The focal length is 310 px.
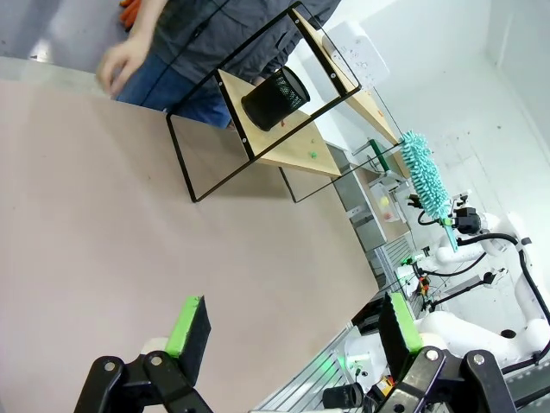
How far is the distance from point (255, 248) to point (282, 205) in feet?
0.76

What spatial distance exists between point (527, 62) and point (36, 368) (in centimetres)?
403.9

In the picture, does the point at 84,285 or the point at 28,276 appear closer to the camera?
the point at 28,276

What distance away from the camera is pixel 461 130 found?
139.66 inches

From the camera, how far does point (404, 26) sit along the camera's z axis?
2563 millimetres

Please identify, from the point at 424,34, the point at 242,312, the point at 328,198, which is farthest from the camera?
the point at 424,34

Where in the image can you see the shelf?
(297, 150)

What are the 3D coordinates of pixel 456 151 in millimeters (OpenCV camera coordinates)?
(2384, -752, 3602)

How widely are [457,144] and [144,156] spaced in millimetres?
4101

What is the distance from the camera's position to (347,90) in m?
0.41

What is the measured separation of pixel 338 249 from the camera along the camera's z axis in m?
1.04

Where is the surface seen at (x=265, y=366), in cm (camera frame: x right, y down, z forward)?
(-1.9, 29.4, 52.1)

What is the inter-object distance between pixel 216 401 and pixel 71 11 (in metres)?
2.65

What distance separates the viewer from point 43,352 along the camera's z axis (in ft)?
0.85

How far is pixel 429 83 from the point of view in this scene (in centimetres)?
374.4

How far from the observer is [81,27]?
1730mm

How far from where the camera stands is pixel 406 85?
12.241 ft

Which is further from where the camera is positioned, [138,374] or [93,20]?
[93,20]
